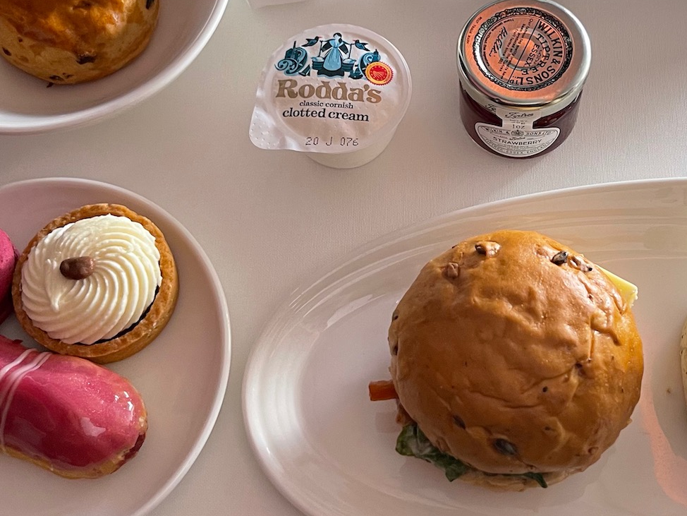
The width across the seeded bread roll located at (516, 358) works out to 72 mm.
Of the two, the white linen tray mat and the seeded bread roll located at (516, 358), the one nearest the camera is the seeded bread roll.
